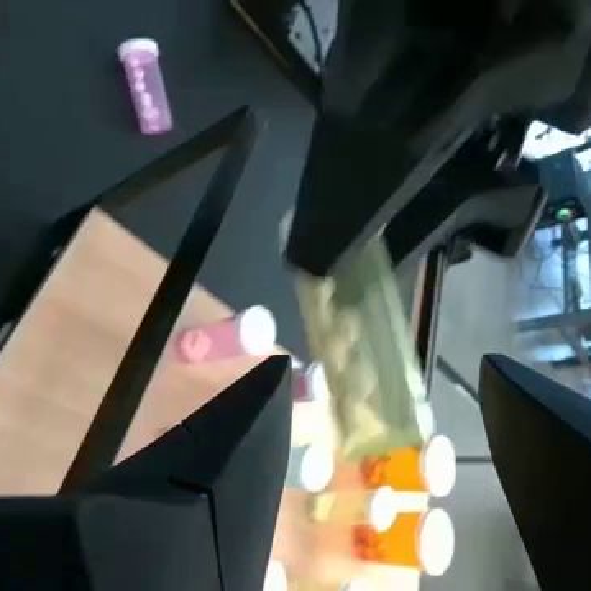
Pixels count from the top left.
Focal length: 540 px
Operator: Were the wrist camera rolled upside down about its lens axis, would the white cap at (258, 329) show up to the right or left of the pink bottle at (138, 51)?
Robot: left
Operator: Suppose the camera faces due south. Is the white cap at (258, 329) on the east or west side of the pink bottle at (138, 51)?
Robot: west
